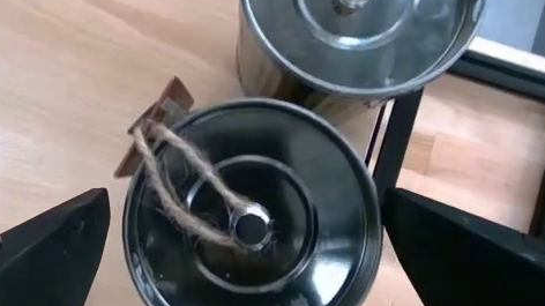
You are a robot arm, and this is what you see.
(1) Vertical misalignment, gripper frame, to the silver can seen at [356, 28]: how much and which way?
1. down by 4.7 centimetres
2. up by 4.7 centimetres
Solution: 2. up by 4.7 centimetres
(2) Along the approach direction, how far must the gripper still advance to reach the silver can seen at [356, 28]?
1. 4.0 centimetres
2. 2.8 centimetres
Solution: 2. 2.8 centimetres
(3) Quick one: lateral offset from the jaws to the silver can seen at [356, 28]?
1. left by 3.3 centimetres
2. right by 3.3 centimetres
Solution: 2. right by 3.3 centimetres
